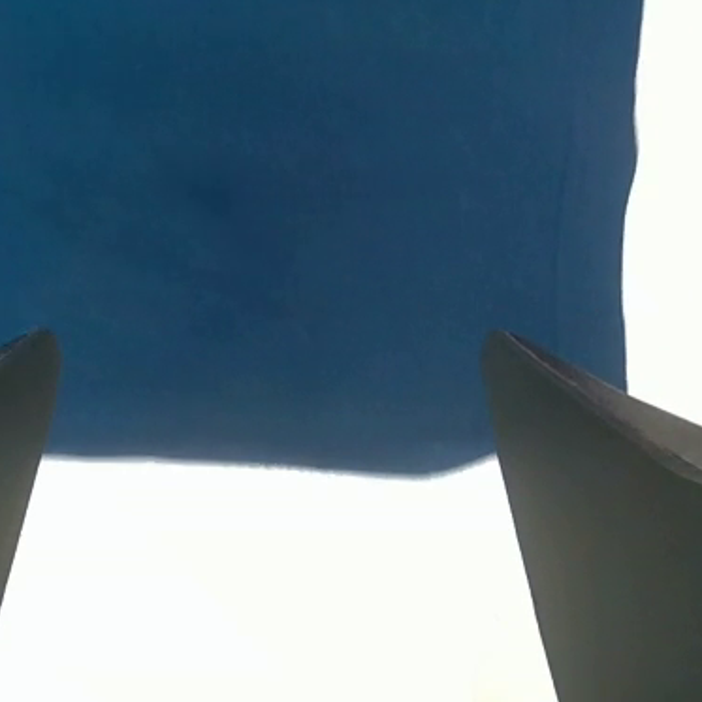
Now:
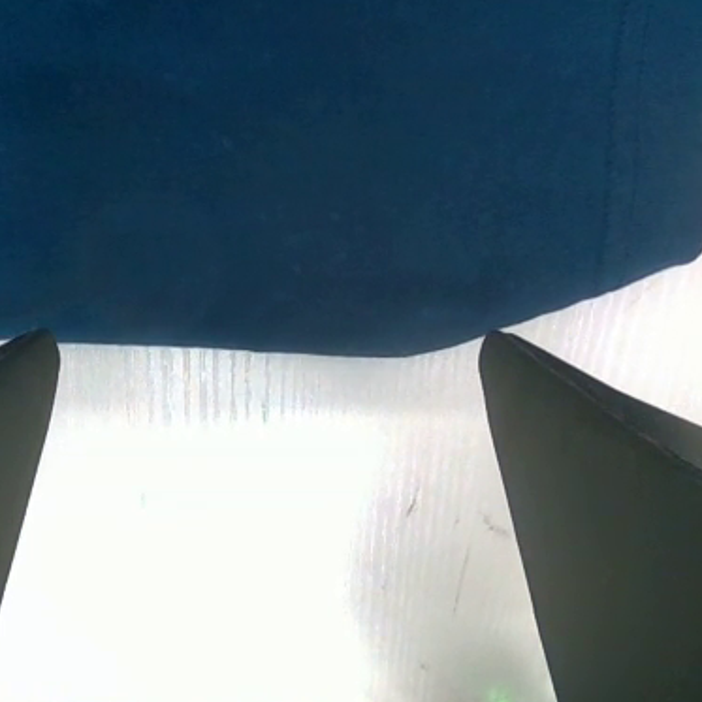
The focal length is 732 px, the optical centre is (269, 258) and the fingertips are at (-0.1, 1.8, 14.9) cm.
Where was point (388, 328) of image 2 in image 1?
[402, 435]
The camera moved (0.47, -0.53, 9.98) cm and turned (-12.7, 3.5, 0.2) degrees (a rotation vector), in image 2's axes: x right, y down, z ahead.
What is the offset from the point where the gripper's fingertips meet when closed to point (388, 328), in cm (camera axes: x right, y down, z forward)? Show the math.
In image 1: (402, 435)
Lens distortion: too large to triangulate
Estimated depth ≈ 20.3 cm
Right of the camera = (x − centre x) × depth ÷ focal length = (388 − 269) × 20.3 ÷ 732 = 3.3 cm
Down from the camera = (y − centre y) × depth ÷ focal length = (328 − 258) × 20.3 ÷ 732 = 1.9 cm
Offset = (right, down, depth) − fingertips = (3.3, 1.9, 20.3) − (-0.1, 1.8, 14.9) = (3.4, 0.1, 5.4) cm
Would closing now pinch that exact spot? no
